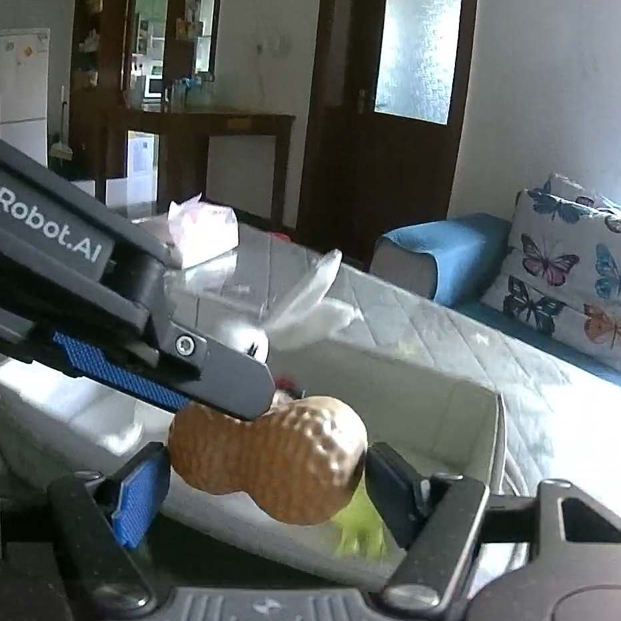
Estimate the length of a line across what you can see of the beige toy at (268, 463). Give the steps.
Physical span ≈ 2.8 cm
Opposite edges: (266, 413), (272, 517)
Apparent span = sqrt((272 - 266)^2 + (517 - 413)^2) = 104 px
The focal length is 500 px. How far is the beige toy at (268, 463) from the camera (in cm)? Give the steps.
Distance = focal length * physical span / apparent span = 500 * 2.8 / 104 = 13.5 cm
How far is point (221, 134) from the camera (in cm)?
227.0
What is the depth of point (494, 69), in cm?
164.2
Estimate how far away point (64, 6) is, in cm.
360.7
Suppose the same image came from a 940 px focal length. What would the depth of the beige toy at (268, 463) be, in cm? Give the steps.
Distance = focal length * physical span / apparent span = 940 * 2.8 / 104 = 25.3 cm
